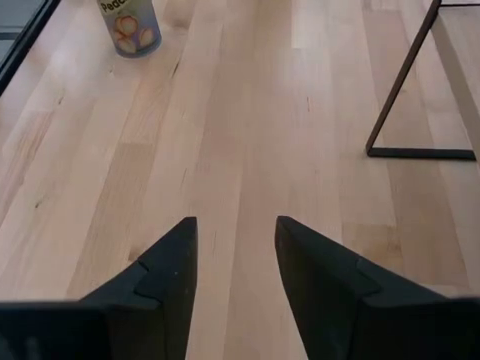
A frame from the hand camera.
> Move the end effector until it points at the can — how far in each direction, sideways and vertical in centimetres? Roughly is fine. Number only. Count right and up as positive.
-10, 9
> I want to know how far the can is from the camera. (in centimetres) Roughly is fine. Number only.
41
